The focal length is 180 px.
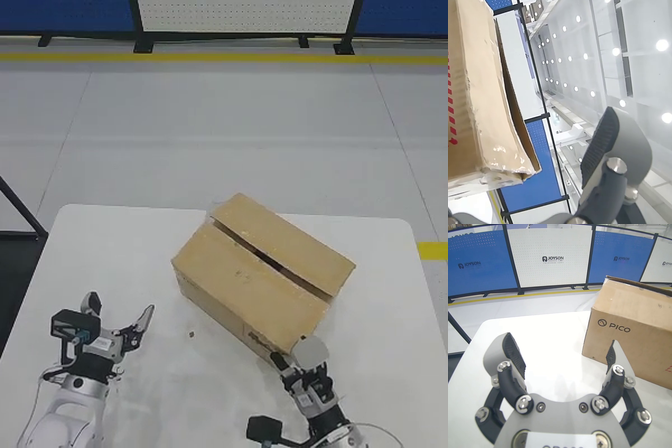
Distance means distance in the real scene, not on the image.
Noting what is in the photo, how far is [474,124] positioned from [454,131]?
0.017m

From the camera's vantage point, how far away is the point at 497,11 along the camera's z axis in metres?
2.079

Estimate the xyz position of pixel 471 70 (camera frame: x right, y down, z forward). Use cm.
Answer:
(-9.1, -4.0, 16.9)

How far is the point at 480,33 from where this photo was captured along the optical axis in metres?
0.217

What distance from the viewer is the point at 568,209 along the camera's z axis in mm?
3163

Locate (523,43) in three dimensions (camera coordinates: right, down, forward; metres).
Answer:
(-0.493, -0.883, 2.303)

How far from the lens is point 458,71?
0.157 meters

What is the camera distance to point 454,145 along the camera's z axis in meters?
0.137

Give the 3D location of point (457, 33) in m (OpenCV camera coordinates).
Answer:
(-0.109, -0.082, 0.168)

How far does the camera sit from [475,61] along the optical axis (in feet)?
0.596

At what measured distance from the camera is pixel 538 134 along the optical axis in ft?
8.861

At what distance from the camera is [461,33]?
16.9 cm

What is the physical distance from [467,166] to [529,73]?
2388mm

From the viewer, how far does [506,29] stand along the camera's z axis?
218.4 cm
